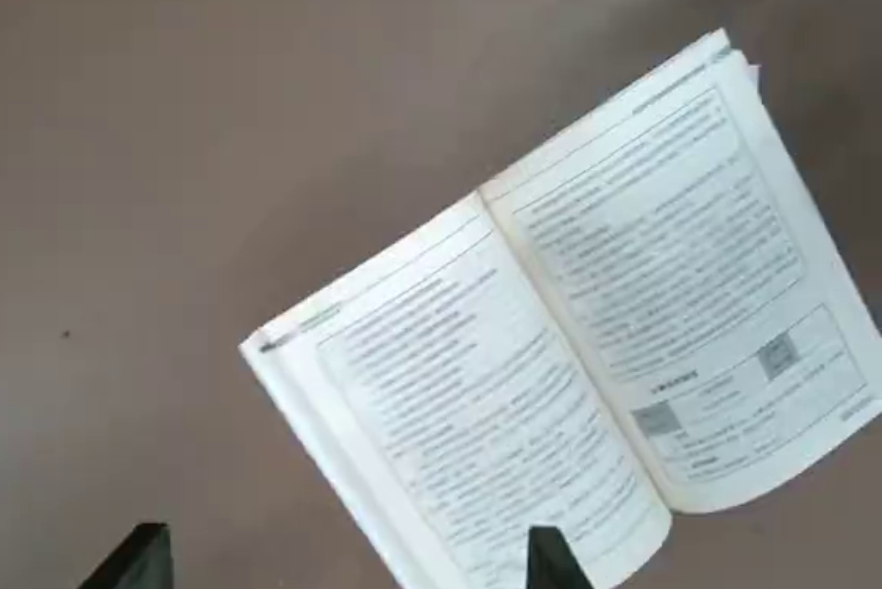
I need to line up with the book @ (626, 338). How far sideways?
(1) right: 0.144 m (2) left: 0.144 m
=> 1
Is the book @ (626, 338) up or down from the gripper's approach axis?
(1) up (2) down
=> 1
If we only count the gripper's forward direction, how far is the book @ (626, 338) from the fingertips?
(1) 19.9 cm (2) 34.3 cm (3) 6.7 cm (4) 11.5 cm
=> 1
